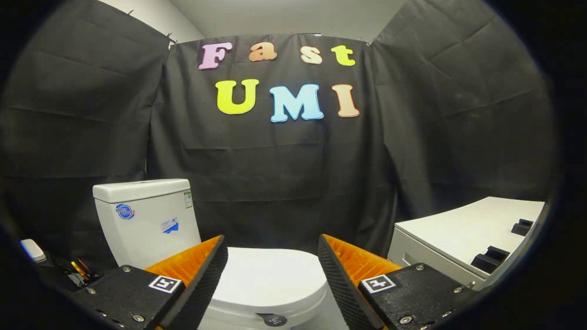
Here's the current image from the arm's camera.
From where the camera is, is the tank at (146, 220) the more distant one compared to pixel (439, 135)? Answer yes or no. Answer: no
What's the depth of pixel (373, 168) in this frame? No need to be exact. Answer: 125 cm
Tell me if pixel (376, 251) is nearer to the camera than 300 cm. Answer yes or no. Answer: yes
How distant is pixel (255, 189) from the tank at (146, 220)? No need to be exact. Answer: 89 cm
